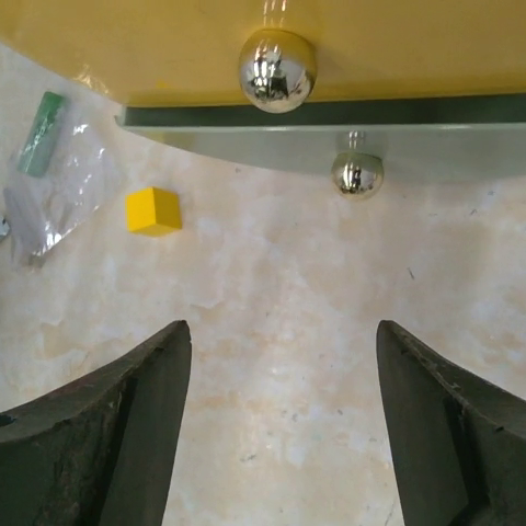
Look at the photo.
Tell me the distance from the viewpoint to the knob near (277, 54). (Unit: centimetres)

12.9 cm.

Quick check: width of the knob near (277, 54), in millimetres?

22 mm.

